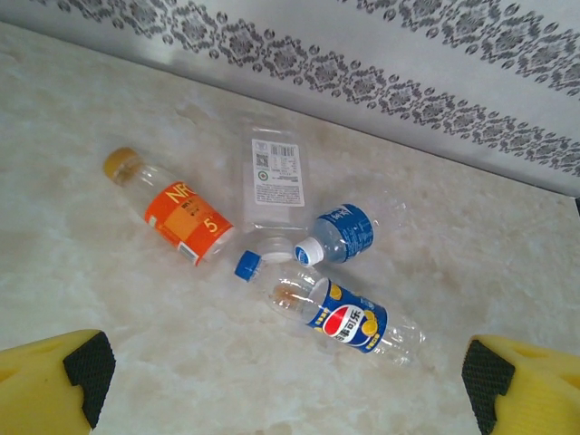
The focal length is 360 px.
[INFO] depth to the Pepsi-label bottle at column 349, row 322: 37.7 cm.
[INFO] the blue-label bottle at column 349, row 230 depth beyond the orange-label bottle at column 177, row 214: 5.6 cm.
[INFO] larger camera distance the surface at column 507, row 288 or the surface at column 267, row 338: The surface at column 507, row 288.
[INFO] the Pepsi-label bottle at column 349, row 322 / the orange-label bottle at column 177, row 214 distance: 21.0 cm.
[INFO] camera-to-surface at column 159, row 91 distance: 46.9 cm.
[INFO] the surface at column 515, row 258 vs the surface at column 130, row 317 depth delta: 21.9 cm.
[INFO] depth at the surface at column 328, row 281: 38.9 cm.
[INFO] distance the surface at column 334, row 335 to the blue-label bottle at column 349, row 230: 11.8 cm.
